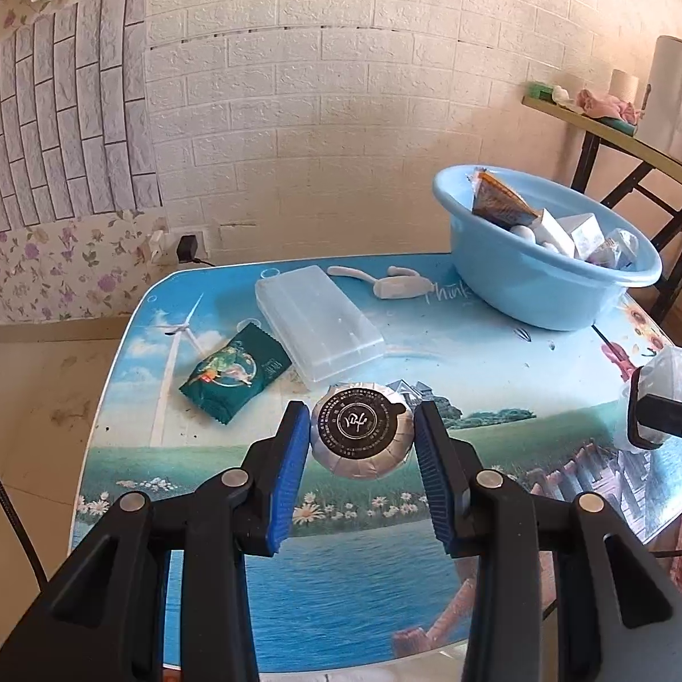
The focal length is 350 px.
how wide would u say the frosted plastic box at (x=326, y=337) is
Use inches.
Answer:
About 2.4 in
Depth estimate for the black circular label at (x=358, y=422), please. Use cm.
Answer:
About 11.9 cm
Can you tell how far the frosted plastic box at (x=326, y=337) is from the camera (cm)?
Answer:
About 23.7 cm
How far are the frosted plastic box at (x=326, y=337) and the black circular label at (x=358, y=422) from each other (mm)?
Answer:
About 122 mm
